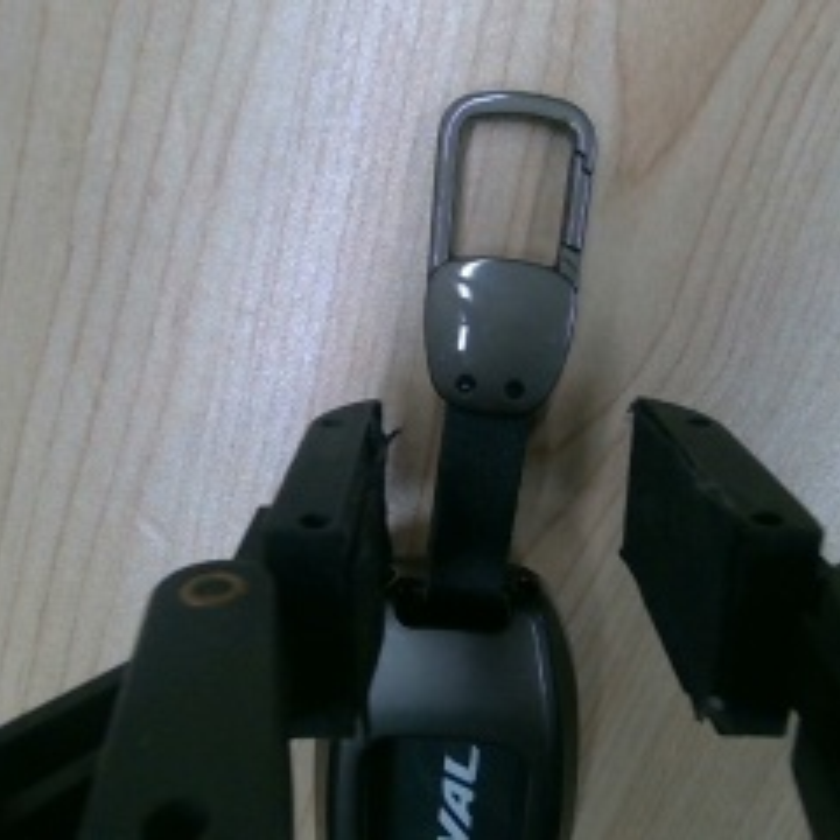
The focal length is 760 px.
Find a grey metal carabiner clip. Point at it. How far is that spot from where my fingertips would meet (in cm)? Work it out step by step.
Where the fingertips would meet: at (495, 470), depth ≈ 11.4 cm
Grey metal carabiner clip: at (498, 302), depth ≈ 10.2 cm
Ahead = object depth - fingertip depth = 10.2 - 11.4 = -1.2 cm
Right of the fingertips ≈ -0.1 cm
Down from the fingertips ≈ -2.3 cm
Distance = √(ahead² + right² + down²) = √((-1.2)² + (-0.1)² + (-2.3)²) = 2.6 cm
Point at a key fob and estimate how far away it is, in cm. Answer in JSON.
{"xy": [453, 768], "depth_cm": 11.7}
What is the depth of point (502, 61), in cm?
10.3
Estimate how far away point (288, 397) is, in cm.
11.8
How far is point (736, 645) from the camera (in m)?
0.072
